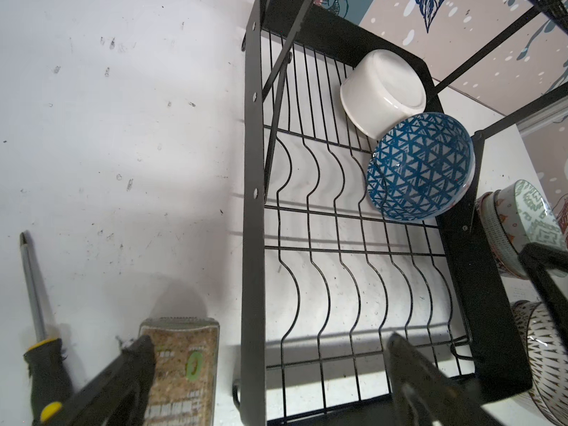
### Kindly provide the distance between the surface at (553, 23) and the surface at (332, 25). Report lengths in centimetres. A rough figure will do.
51 centimetres.

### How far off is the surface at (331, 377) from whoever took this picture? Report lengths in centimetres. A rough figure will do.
23 centimetres.

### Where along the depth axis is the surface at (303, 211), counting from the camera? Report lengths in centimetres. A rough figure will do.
27 centimetres.

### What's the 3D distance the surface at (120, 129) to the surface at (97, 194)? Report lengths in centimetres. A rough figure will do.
6 centimetres.

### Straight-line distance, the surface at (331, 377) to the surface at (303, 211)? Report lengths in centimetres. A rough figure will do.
15 centimetres.

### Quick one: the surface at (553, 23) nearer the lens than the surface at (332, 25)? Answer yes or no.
No.

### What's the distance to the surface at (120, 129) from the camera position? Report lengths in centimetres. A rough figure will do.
22 centimetres.

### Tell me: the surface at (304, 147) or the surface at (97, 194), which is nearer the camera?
The surface at (97, 194).

